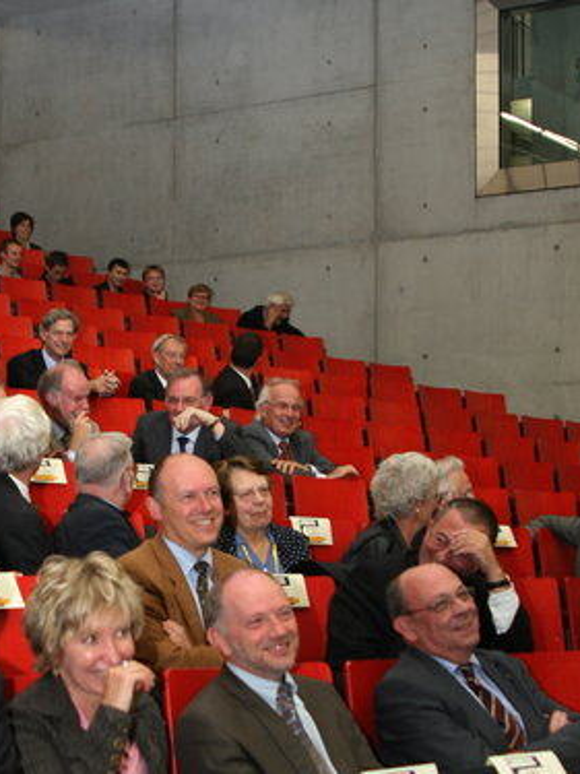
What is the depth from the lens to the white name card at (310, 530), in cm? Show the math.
Edge pixels: (291, 527), (332, 529)
Physical size across the view ≈ 14.6 cm
Apparent size = √((332 − 291)² + (529 − 527)²) = 41 px
Focal length ≈ 1420 px
Depth = focal length × physical size ÷ apparent size = 1420 × 14.6 ÷ 41 = 505.7 cm
